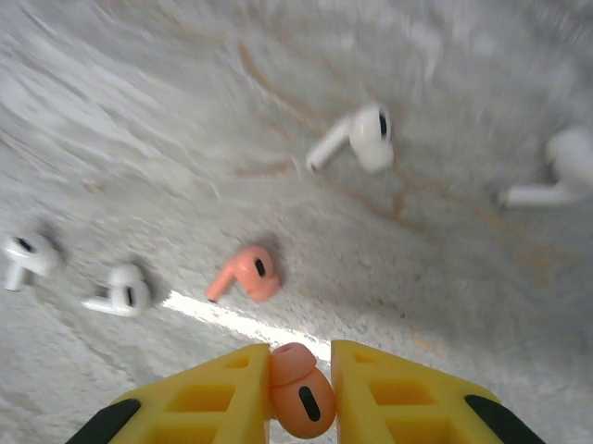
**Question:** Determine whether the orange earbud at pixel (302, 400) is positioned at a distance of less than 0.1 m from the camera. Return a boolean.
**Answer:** true

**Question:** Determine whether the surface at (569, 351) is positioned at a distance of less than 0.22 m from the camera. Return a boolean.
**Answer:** true

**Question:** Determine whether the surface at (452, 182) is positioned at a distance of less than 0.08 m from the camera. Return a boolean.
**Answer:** false

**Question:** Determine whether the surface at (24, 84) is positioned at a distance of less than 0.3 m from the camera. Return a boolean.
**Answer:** true

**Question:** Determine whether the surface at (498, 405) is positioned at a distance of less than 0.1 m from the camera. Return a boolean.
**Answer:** true

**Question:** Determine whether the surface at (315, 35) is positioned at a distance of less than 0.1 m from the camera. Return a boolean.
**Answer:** false

